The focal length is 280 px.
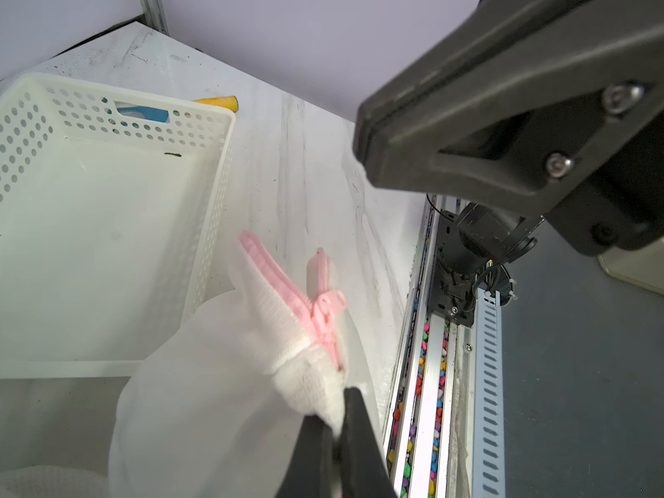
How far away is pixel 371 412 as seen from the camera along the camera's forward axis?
33.1 centimetres

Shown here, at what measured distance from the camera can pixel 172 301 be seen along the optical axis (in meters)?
0.339

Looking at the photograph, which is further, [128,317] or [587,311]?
[587,311]

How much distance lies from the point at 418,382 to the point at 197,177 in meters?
0.422

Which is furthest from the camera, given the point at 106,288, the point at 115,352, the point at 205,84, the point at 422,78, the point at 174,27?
the point at 174,27

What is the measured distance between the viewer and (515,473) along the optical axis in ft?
1.078

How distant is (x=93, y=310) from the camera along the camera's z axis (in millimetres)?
316

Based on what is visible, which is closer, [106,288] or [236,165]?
[106,288]

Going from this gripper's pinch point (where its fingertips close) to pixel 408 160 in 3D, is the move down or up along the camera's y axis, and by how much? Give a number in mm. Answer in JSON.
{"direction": "up", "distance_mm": 69}

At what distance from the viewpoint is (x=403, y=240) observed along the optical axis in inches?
18.66

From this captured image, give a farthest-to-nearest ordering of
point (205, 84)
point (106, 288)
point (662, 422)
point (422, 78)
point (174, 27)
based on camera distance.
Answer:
1. point (174, 27)
2. point (205, 84)
3. point (662, 422)
4. point (106, 288)
5. point (422, 78)

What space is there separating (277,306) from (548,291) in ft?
1.862

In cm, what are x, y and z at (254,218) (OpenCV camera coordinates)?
(-11.7, -4.4, 42.8)

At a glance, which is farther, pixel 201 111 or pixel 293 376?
pixel 201 111

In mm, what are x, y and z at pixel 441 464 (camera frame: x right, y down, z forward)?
(126, 231, 320)

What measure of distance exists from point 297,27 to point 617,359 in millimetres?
809

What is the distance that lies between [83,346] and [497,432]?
48.2 cm

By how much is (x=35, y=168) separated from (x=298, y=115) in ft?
1.342

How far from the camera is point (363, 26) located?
0.531 meters

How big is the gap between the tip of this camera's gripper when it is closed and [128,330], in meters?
0.316

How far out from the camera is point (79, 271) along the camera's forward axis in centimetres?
33.3

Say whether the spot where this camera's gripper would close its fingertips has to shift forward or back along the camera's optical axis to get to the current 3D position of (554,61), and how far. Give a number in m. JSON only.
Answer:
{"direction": "back", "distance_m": 0.041}

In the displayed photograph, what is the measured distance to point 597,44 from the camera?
53 millimetres

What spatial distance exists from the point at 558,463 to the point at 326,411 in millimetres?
445

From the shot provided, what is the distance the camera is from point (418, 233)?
0.491 meters

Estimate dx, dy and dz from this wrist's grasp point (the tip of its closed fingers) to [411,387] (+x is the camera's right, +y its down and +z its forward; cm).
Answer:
(9.8, 11.6, 26.0)

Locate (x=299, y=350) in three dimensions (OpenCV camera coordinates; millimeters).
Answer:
(-9, 28, 82)
